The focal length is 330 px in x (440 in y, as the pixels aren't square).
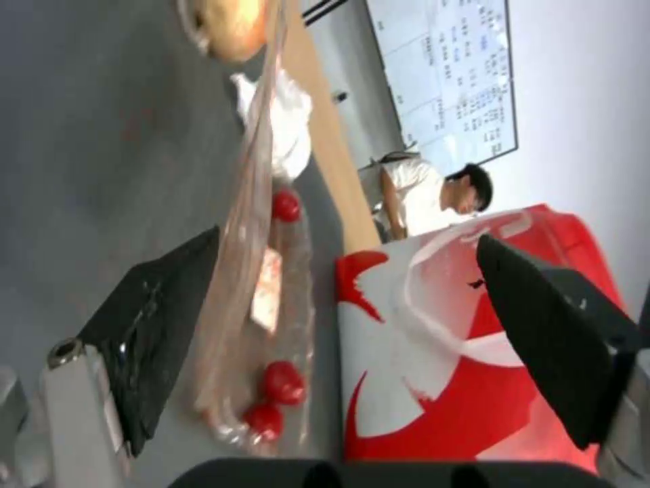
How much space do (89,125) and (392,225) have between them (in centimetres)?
199.0

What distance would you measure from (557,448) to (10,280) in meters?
0.368

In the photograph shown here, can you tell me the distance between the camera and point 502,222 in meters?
0.358

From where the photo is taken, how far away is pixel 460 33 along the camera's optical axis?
2.499m

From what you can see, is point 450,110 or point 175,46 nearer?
point 175,46

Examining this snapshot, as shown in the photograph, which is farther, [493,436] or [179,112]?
[493,436]

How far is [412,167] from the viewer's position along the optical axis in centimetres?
214.6

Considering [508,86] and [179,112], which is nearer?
[179,112]

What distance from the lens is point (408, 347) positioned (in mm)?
351

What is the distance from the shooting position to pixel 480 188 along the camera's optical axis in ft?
6.667

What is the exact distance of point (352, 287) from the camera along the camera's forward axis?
0.450 meters

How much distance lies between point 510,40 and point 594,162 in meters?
1.249

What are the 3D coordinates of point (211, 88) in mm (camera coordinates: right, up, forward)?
(-96, 101, 280)

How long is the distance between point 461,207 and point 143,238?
85.28 inches

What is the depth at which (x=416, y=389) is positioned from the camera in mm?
331

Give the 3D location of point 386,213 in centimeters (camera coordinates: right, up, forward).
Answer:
(40.3, 15.6, 211.8)

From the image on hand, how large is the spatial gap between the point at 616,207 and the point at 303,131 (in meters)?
3.947

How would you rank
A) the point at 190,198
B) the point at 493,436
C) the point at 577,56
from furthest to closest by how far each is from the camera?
the point at 577,56, the point at 493,436, the point at 190,198

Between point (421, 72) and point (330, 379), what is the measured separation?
269.2cm

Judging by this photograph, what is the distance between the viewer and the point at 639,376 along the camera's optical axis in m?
0.069

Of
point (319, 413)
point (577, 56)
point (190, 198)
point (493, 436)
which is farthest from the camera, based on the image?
point (577, 56)

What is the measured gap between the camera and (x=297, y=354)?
0.272m

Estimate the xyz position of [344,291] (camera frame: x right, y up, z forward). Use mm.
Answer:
(29, -47, 457)
